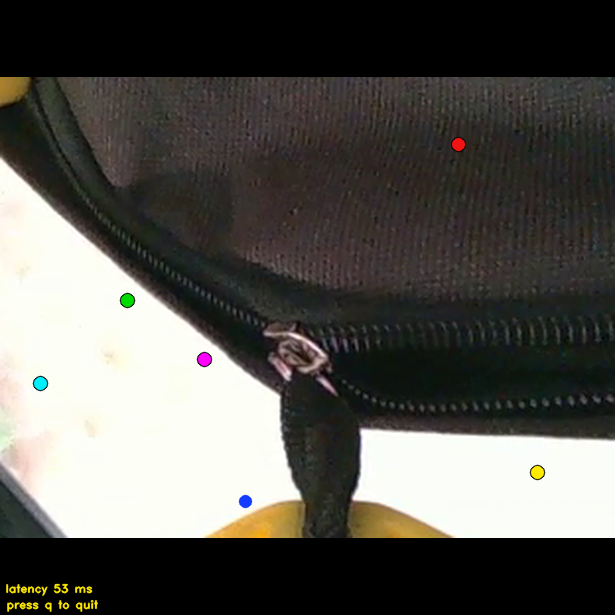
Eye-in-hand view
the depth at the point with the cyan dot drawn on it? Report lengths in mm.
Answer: approximately 393 millimeters
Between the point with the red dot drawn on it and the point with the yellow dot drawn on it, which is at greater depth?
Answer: the point with the yellow dot drawn on it
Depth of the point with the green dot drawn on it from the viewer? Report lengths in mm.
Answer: approximately 348 millimeters
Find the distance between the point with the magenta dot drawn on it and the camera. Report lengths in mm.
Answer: approximately 321 millimeters
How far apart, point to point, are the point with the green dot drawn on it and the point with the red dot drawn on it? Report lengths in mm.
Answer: approximately 237 millimeters
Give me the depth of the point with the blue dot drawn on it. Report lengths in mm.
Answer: approximately 312 millimeters
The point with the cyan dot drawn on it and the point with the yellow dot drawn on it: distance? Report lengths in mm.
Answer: approximately 256 millimeters
